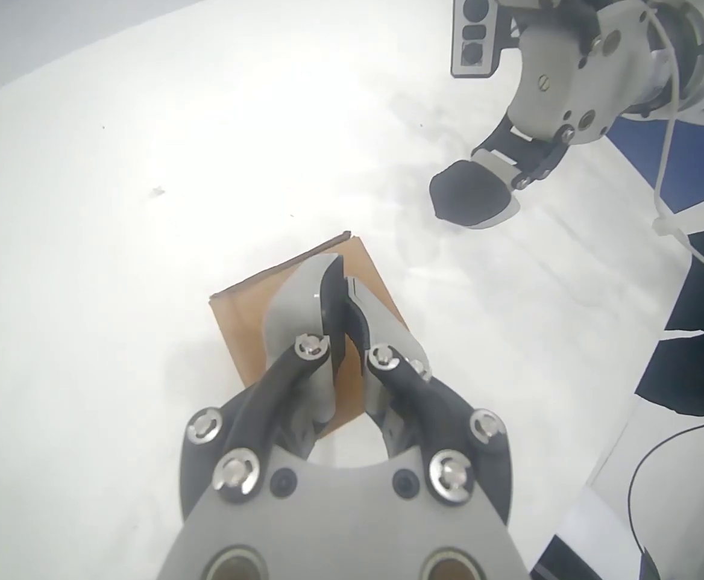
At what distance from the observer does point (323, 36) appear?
0.298 meters

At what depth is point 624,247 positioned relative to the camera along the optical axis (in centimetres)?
31.2

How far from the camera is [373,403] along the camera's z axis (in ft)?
0.296

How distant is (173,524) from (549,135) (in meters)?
0.325

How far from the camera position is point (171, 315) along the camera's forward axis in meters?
0.200

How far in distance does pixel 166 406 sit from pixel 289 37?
1.198 ft

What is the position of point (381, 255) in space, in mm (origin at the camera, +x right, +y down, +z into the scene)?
(25, -30, 246)

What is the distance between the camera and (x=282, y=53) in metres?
0.280

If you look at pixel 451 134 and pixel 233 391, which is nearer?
pixel 233 391

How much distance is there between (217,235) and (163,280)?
0.052 metres

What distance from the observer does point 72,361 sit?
0.590 ft

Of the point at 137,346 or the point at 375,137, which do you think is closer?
the point at 137,346

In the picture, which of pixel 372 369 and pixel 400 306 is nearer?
pixel 372 369

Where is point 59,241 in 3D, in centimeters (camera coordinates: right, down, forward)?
(-21.4, -3.5, 19.5)

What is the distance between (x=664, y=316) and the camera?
0.302m

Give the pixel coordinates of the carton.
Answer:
[241,321]

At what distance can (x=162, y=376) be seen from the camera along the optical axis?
0.190 meters

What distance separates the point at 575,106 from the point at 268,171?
216 mm
